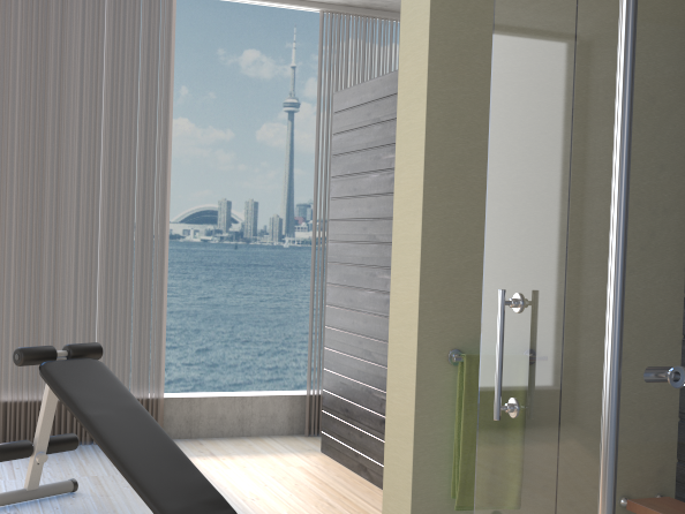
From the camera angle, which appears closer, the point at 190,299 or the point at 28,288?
the point at 28,288

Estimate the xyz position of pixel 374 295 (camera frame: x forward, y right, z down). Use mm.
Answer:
(5389, 168, 204)

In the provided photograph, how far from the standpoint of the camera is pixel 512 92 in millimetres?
2378

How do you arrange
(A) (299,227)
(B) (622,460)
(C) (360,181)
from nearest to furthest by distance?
(B) (622,460)
(C) (360,181)
(A) (299,227)

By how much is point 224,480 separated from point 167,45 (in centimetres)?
264

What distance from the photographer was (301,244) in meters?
35.9

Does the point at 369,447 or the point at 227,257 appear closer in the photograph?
the point at 369,447

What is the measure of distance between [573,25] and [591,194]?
368 mm

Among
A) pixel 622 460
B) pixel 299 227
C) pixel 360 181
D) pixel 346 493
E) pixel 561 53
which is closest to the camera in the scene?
pixel 622 460

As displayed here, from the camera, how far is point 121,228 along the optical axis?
6.12 m

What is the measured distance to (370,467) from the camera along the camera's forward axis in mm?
5365

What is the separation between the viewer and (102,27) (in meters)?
6.07

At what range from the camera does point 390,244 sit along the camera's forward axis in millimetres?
5205

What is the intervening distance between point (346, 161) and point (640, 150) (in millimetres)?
3899

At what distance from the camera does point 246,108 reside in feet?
119

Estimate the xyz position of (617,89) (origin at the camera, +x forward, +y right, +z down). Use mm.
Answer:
(1991, 537, -327)

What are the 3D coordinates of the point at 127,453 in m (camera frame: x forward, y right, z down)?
(4.18, -0.88, 0.80)

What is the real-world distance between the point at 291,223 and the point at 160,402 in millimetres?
29846

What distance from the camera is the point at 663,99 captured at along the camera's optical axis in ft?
6.59

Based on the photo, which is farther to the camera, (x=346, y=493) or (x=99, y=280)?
(x=99, y=280)

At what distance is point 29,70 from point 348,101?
185 centimetres

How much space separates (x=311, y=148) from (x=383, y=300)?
30.9 metres

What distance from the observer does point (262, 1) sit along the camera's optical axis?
637cm
